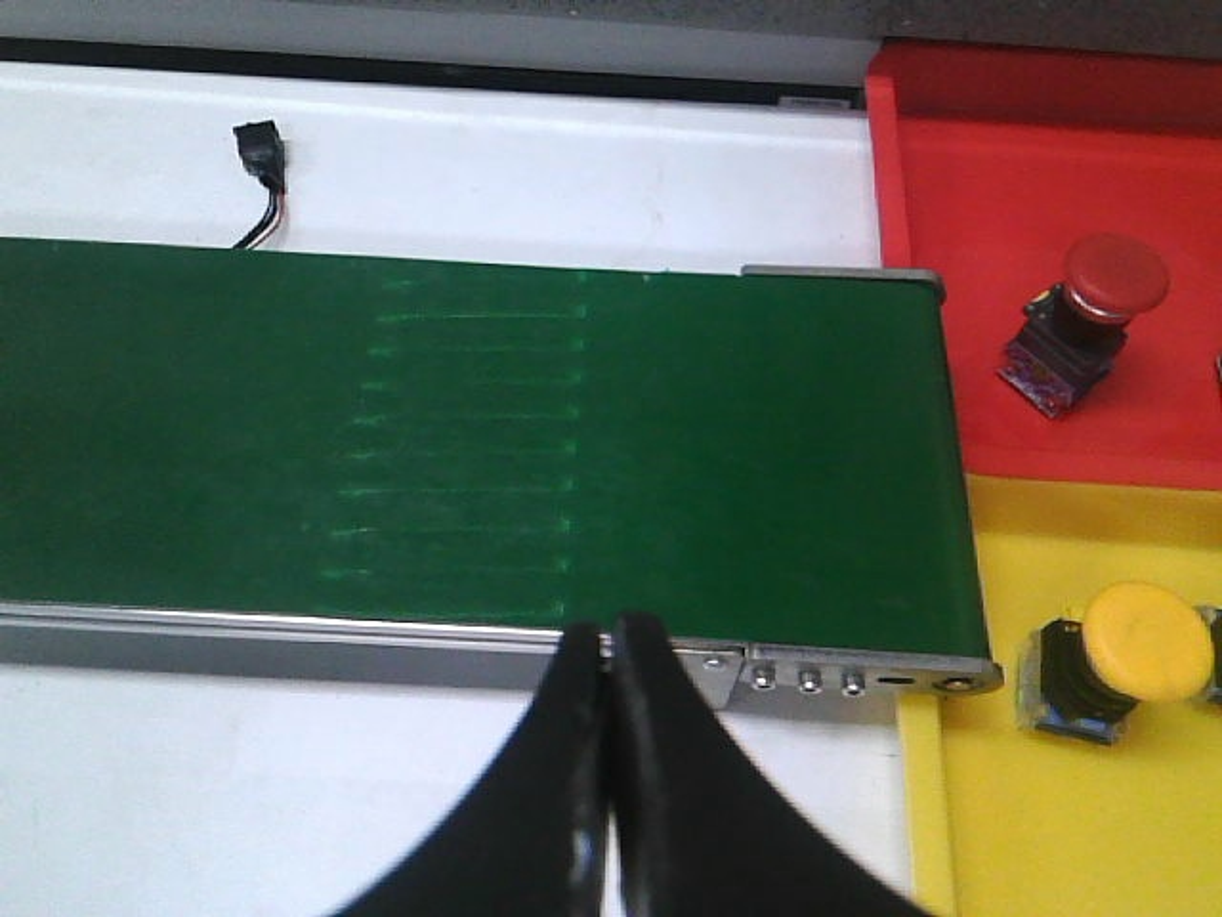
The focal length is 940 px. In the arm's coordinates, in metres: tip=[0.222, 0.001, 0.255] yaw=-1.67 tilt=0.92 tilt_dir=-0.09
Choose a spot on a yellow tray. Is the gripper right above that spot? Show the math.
Yellow tray: pixel (1033, 826)
Where the gripper would land: (639, 913)
Error right in the picture ~ 0.138 m
Error up in the picture ~ 0.027 m
Picture right, in the arm's axes = (cos(yaw), sin(yaw)) = (cos(-1.67), sin(-1.67)) = (-0.099, -0.995)
Picture up, in the arm's axes = (-sin(yaw), cos(yaw)) = (0.995, -0.099)
Move = error right * picture right + error up * picture up = 0.138 * (-0.099, -0.995) + 0.027 * (0.995, -0.099) = (0.013, -0.140) m
Goal = tip + move = (0.222, 0.001) + (0.013, -0.140) = (0.235, -0.139) m
Length of the move = sqrt(0.013**2 + (-0.140)**2) = 0.141 m
Lined up (within 0.02 m)? 0.141 >= 0.02, so no
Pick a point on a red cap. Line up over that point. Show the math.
Red cap: pixel (1117, 277)
Where the gripper would land: (639, 913)
Error right in the picture ~ 0.185 m
Error up in the picture ~ 0.202 m
Picture right, in the arm's axes = (cos(yaw), sin(yaw)) = (cos(-1.67), sin(-1.67)) = (-0.099, -0.995)
Picture up, in the arm's axes = (-sin(yaw), cos(yaw)) = (0.995, -0.099)
Move = error right * picture right + error up * picture up = 0.185 * (-0.099, -0.995) + 0.202 * (0.995, -0.099) = (0.183, -0.204) m
Goal = tip + move = (0.222, 0.001) + (0.183, -0.204) = (0.405, -0.203) m
Length of the move = sqrt(0.183**2 + (-0.204)**2) = 0.274 m
Already lined up (within 0.02 m)? 0.274 >= 0.02, so no
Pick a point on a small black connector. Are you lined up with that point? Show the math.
Small black connector: pixel (260, 148)
Where the gripper would land: (639, 913)
Error right in the picture ~ -0.181 m
Error up in the picture ~ 0.345 m
Picture right, in the arm's axes = (cos(yaw), sin(yaw)) = (cos(-1.67), sin(-1.67)) = (-0.099, -0.995)
Picture up, in the arm's axes = (-sin(yaw), cos(yaw)) = (0.995, -0.099)
Move = error right * picture right + error up * picture up = -0.181 * (-0.099, -0.995) + 0.345 * (0.995, -0.099) = (0.361, 0.146) m
Goal = tip + move = (0.222, 0.001) + (0.361, 0.146) = (0.583, 0.147) m
Length of the move = sqrt(0.361**2 + 0.146**2) = 0.389 m
Lined up (within 0.02 m)? 0.389 >= 0.02, so no
